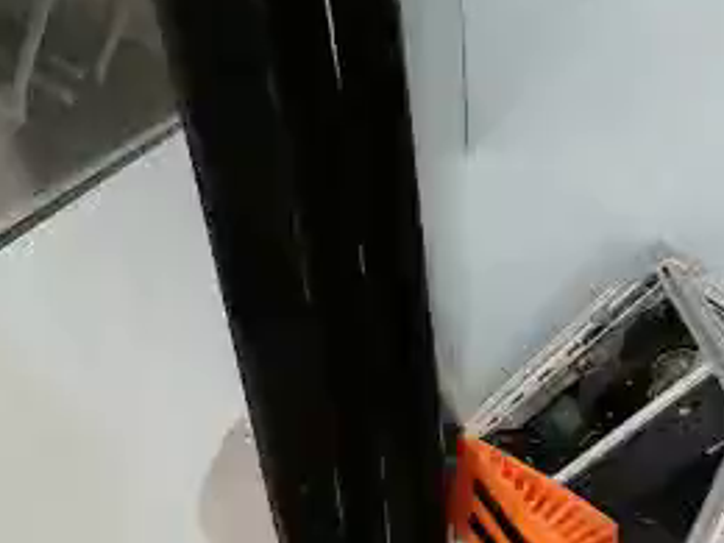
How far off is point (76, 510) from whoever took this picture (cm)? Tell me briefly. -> Point (76, 510) sits 131.9 centimeters from the camera.
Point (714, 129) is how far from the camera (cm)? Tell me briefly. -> The camera is separated from point (714, 129) by 87.7 centimeters.
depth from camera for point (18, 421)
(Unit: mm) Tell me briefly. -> The camera sees point (18, 421) at a depth of 1239 millimeters.
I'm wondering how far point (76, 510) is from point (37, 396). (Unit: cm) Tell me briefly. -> Between point (37, 396) and point (76, 510), the distance is 29.7 centimeters.
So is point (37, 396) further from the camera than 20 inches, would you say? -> Yes.
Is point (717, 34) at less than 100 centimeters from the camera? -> Yes.
